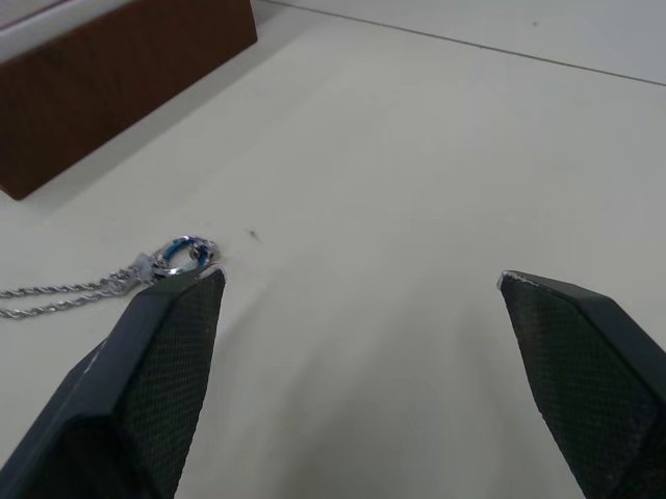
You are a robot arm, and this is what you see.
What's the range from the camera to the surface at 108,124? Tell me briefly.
The surface at 108,124 sits about 20.7 centimetres away.
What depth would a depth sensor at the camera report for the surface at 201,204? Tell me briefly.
It's roughly 17.4 centimetres from the lens.
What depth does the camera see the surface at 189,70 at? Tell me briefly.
The camera is 23.2 centimetres from the surface at 189,70.
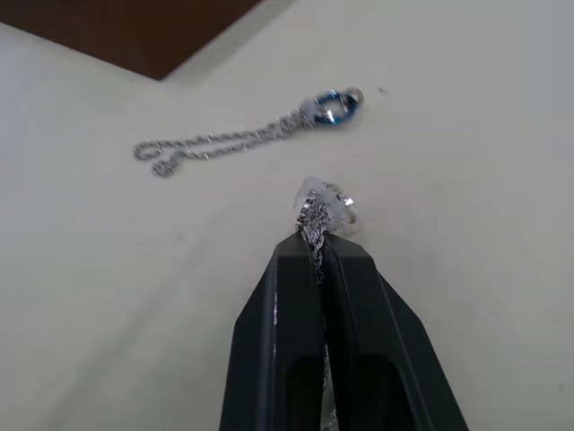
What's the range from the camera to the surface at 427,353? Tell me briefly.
The surface at 427,353 sits about 6.3 centimetres away.
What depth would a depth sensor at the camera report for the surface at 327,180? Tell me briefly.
It's roughly 13.4 centimetres from the lens.
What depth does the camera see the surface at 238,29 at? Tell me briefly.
The camera is 21.2 centimetres from the surface at 238,29.
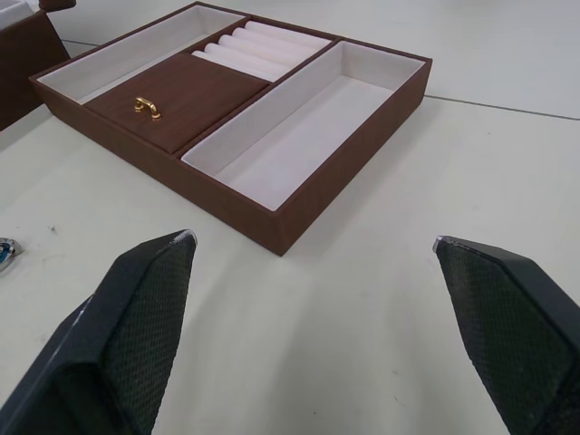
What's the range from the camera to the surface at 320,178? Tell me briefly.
The surface at 320,178 sits about 16.0 centimetres away.
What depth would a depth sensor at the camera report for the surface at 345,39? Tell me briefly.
It's roughly 24.4 centimetres from the lens.
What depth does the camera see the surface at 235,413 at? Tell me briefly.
The camera is 11.8 centimetres from the surface at 235,413.
